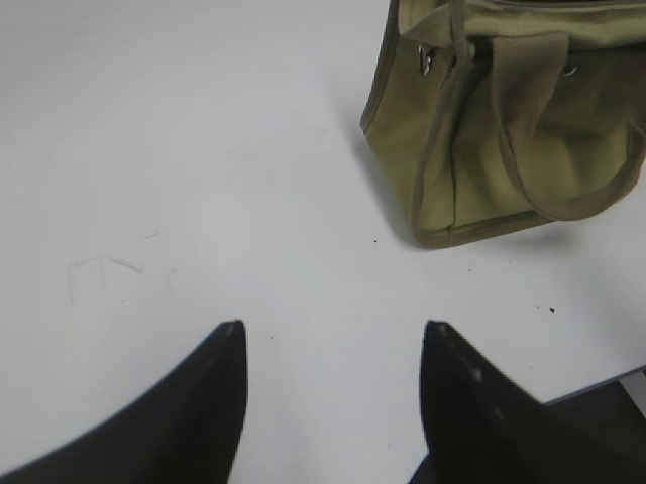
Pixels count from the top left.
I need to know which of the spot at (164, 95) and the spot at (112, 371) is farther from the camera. the spot at (164, 95)
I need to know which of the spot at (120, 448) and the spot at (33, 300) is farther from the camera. the spot at (33, 300)
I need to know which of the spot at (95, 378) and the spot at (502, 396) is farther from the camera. the spot at (95, 378)
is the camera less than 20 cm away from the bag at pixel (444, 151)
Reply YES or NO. NO
